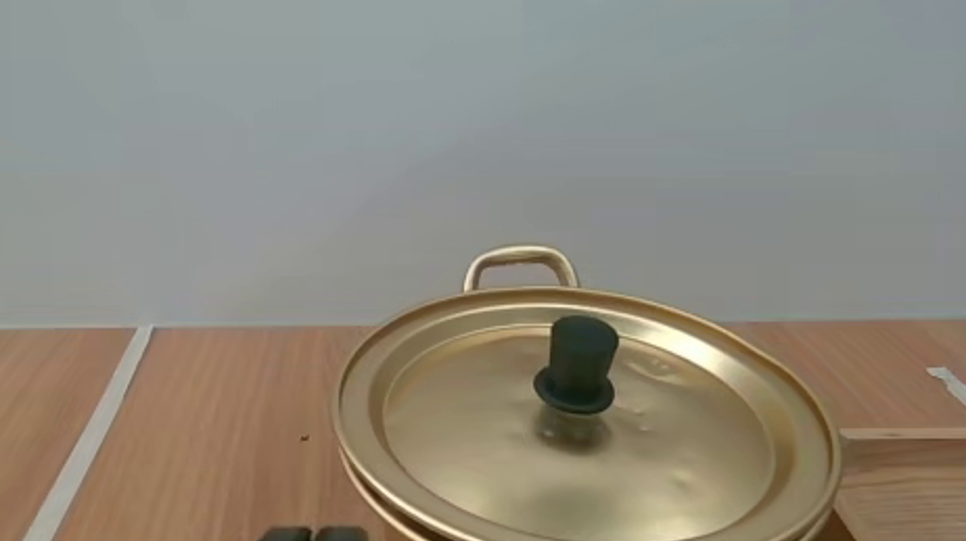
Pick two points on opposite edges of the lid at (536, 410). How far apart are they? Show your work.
Real size ≈ 16.6 cm
Edges: (371, 334), (801, 533)
Size in the image = √((801 - 371)² + (533 - 334)²) = 474 px
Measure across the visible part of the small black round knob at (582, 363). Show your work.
Real size ≈ 3.2 cm
Edges: (567, 410), (597, 318)
Size in the image = √((597 - 567)² + (410 - 318)²) = 97 px
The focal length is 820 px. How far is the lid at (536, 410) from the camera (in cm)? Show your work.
Distance = focal length × real size / size in the image = 820 × 16.6 / 474 = 28.7 cm
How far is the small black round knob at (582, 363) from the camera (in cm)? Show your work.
Distance = focal length × real size / size in the image = 820 × 3.2 / 97 = 27.1 cm
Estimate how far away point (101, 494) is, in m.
0.357
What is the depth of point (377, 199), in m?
0.450
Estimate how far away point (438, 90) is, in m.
0.418
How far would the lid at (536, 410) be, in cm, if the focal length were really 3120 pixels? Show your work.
Distance = focal length × real size / size in the image = 3120 × 16.6 / 474 = 109.3 cm
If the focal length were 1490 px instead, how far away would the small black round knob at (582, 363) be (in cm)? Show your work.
Distance = focal length × real size / size in the image = 1490 × 3.2 / 97 = 49.2 cm
